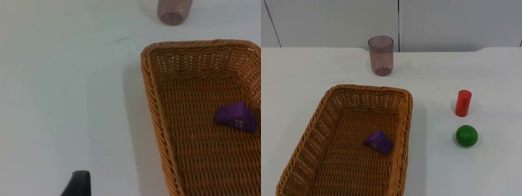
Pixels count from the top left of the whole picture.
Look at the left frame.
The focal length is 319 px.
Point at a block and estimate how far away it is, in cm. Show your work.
Position in the image: (237, 116)
Edges: (234, 127), (241, 101)
Size in pixels = sqrt((241 - 234)**2 + (127 - 101)**2) = 27 px
Real size ~ 4.0 cm
Distance from the camera = focal length * real size / size in pixels = 319 * 4.0 / 27 = 47.3 cm
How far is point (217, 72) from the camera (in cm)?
55.8
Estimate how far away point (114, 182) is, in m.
0.44
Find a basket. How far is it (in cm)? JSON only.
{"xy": [156, 110], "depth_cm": 44.2}
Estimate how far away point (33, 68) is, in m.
0.59
